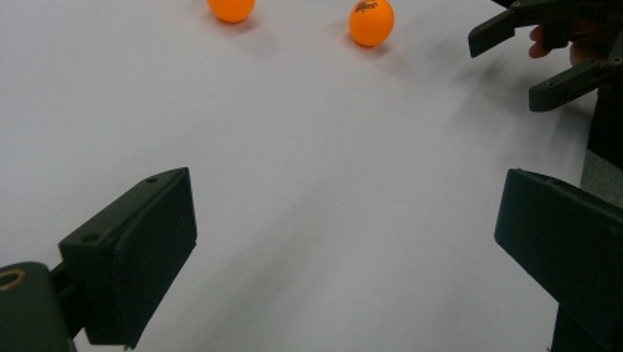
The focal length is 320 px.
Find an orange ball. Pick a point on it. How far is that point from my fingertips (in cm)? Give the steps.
Where the fingertips would meet: pixel (339, 181), depth ~ 11.2 cm
Orange ball: pixel (371, 24), depth ~ 26.9 cm
Ahead = object depth - fingertip depth = 26.9 - 11.2 = 15.7 cm
Right of the fingertips ~ 4.0 cm
Down from the fingertips ~ -13.1 cm
Total distance = sqrt(ahead**2 + right**2 + down**2) = sqrt(15.7**2 + 4.0**2 + (-13.1)**2) = 20.8 cm
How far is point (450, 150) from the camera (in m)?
0.241
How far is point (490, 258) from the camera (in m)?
0.193
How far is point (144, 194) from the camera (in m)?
0.076
